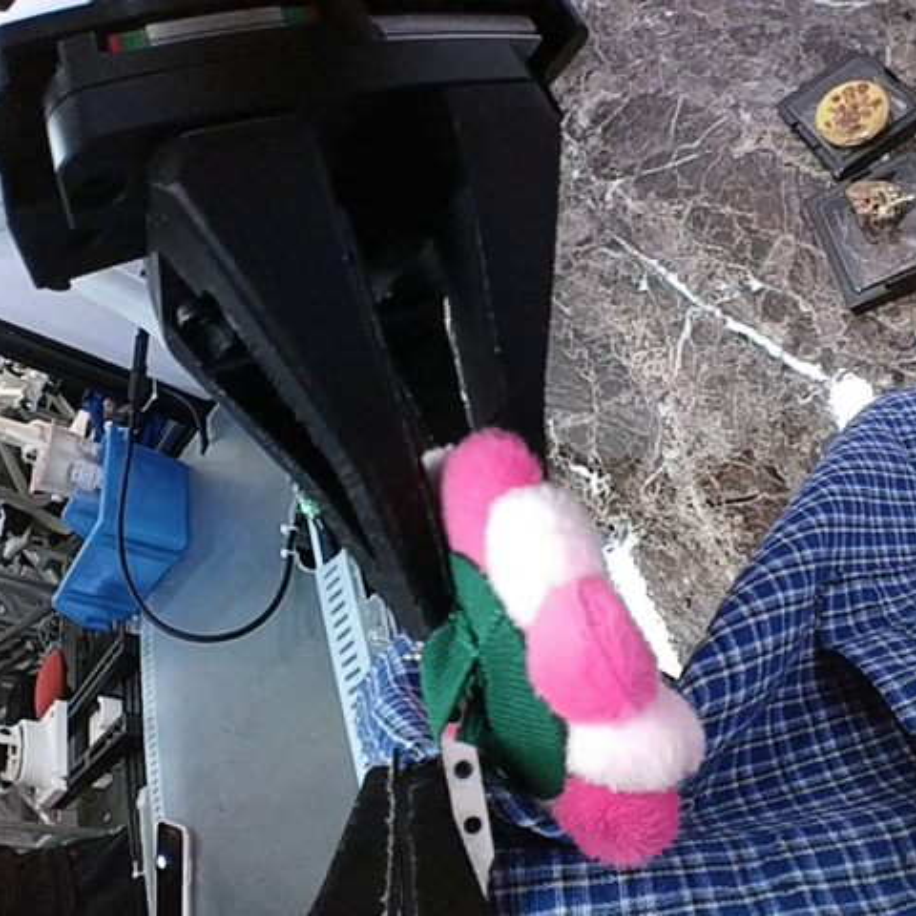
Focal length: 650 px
1. Suppose you trimmed away the left half of the picture. Would most of the gold disc remain?
yes
2. In a per-half count of items, which half's total, left or right, does the gold disc add to?
right
3. Should a planner that only sees the left half of the picture be able to grasp the shirt at pixel [895, 544]?
no
